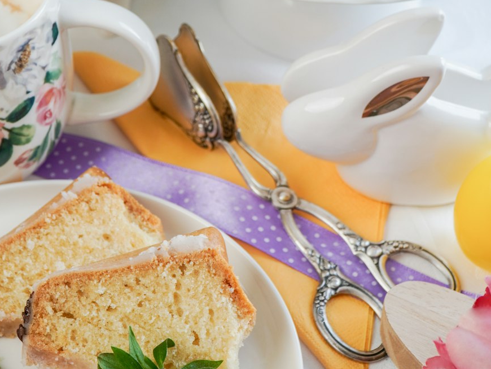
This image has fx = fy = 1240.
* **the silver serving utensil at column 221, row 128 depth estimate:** 0.57m
